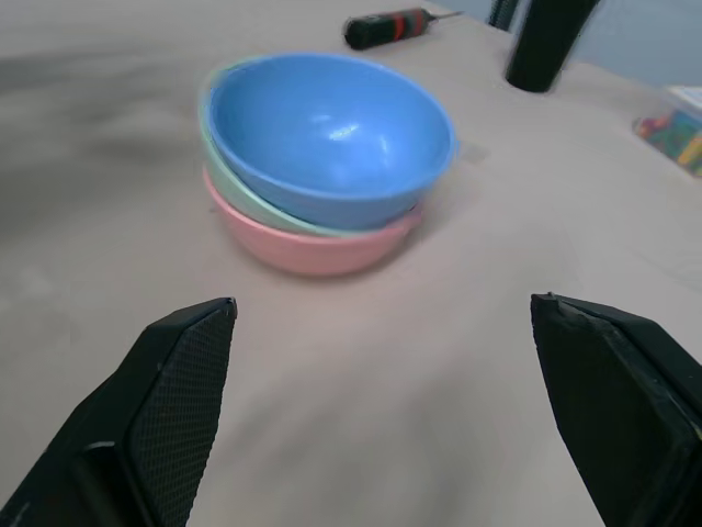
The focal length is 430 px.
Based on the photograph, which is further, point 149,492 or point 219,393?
point 219,393

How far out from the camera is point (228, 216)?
235 millimetres

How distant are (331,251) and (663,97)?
45.0 centimetres

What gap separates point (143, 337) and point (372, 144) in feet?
0.84

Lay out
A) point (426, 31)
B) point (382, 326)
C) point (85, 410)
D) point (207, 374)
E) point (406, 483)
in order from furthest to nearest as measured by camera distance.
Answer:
point (426, 31), point (382, 326), point (406, 483), point (207, 374), point (85, 410)

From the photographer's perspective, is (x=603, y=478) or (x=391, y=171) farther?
(x=391, y=171)

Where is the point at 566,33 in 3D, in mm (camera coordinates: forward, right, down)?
(473, 247, -256)

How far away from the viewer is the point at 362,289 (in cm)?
27.0

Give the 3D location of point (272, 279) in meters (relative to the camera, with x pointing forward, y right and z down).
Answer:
(0.265, -0.044, 0.009)

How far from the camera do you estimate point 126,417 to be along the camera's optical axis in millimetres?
58

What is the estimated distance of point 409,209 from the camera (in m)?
0.25

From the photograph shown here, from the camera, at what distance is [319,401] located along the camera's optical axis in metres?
0.21

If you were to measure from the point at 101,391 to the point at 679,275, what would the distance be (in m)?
0.39

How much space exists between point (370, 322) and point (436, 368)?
0.148 feet

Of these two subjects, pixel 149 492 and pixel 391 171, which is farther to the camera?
pixel 391 171

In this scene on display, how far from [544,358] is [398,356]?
0.489 ft

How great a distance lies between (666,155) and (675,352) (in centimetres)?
51.3

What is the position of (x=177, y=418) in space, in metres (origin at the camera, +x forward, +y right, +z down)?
(0.069, -0.027, 0.025)

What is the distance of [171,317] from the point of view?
8.4cm

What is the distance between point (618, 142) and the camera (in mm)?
470

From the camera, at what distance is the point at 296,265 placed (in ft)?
0.80

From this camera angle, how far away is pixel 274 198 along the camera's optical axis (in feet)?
0.70

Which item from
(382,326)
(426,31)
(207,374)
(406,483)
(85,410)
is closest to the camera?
(85,410)
